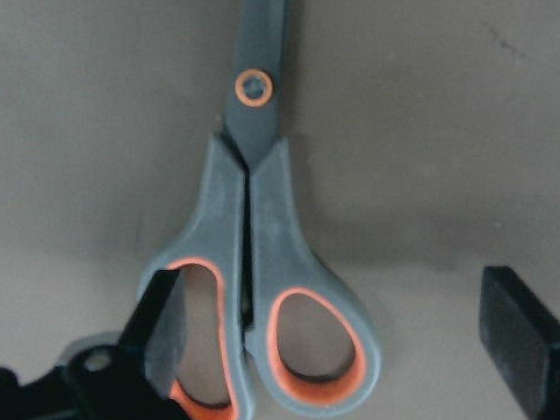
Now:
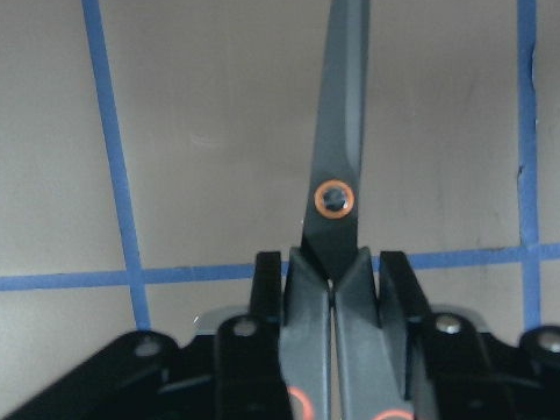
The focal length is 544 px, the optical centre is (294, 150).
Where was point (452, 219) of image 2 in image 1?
out of view
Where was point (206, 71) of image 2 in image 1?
out of view
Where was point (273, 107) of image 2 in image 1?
out of view
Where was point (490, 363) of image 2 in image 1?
on the gripper
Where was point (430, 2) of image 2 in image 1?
out of view
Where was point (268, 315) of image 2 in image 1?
on the gripper
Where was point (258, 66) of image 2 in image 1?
out of view
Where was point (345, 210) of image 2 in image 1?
moved
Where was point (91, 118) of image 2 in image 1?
out of view
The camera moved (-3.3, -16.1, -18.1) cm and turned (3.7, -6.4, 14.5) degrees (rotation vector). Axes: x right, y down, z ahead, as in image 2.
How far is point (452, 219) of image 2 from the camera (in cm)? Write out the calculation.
Same point in image 1: out of view, so can't triangulate
Depth ≈ 31.9 cm
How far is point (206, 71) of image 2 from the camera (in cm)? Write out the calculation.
Same point in image 1: out of view, so can't triangulate
Depth ≈ 31.3 cm
